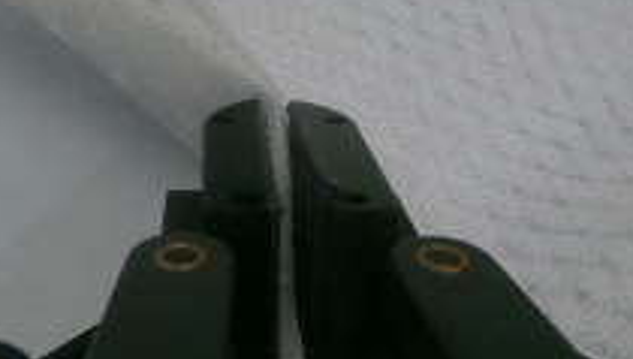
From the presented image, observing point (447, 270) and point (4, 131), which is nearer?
point (447, 270)

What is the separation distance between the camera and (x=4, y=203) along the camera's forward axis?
4.39 inches

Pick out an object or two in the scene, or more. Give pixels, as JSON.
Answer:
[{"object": "mesh bag", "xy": [568, 40]}]

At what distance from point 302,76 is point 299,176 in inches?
2.06

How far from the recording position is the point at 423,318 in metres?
0.07

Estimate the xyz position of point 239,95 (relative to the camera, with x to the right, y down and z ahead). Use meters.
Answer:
(-0.014, -0.016, 0.120)

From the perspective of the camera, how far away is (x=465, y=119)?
0.15 meters

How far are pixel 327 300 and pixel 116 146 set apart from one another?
2.22 inches

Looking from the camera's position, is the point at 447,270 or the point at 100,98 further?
the point at 100,98

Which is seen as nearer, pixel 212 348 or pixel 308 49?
pixel 212 348

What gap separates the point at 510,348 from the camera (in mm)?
65

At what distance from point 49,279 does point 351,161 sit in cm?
5.6

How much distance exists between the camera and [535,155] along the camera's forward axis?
6.03 inches

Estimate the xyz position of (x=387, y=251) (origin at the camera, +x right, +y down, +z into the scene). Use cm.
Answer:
(0.9, 0.9, 8.4)

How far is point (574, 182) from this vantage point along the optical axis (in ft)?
0.50

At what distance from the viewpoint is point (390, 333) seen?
8.1 cm

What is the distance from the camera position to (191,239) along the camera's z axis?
0.256 ft
